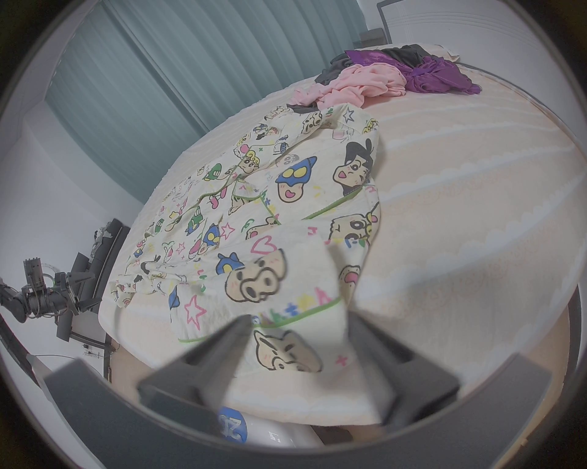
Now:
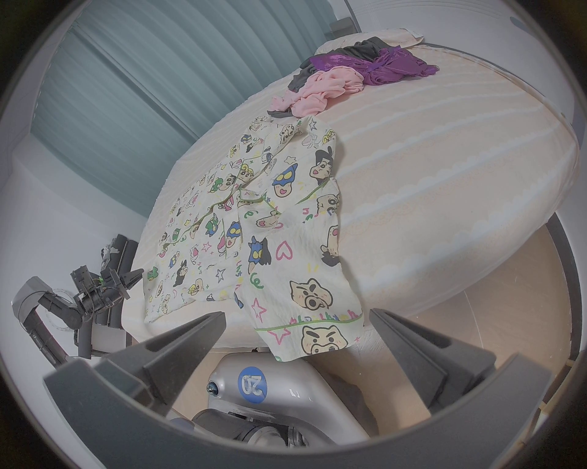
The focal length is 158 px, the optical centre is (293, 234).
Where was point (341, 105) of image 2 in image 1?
[381, 106]
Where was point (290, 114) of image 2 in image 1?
[315, 109]
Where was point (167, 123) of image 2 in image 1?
[180, 111]
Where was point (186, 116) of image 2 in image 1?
[200, 107]
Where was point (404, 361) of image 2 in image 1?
on the gripper
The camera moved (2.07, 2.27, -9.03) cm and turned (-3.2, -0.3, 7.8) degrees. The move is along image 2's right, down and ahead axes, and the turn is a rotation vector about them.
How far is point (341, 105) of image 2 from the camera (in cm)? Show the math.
Match in image 1: (381, 106)
Lens distortion: too large to triangulate
Depth by eye ≈ 30.3 cm
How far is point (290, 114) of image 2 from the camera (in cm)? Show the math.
Match in image 1: (315, 109)
Lens distortion: too large to triangulate
Depth by eye ≈ 38.5 cm
